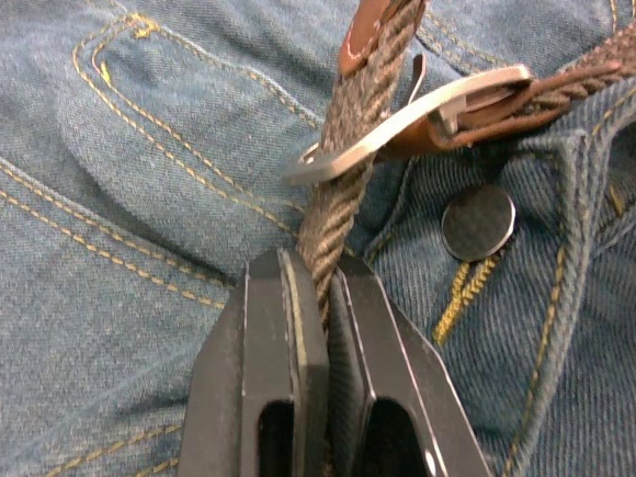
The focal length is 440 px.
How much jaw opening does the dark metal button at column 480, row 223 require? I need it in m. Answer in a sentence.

The real-world width of the dark metal button at column 480, row 223 is close to 0.015 m.

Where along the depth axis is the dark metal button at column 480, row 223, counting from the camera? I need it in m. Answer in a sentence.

In camera coordinates, the dark metal button at column 480, row 223 has a depth of 0.087 m.

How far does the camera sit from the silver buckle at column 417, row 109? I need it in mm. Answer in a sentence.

The camera sees the silver buckle at column 417, row 109 at a depth of 74 mm.

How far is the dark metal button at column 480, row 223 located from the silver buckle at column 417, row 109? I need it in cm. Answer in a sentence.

The 3D distance between the dark metal button at column 480, row 223 and the silver buckle at column 417, row 109 comes to 2.8 cm.

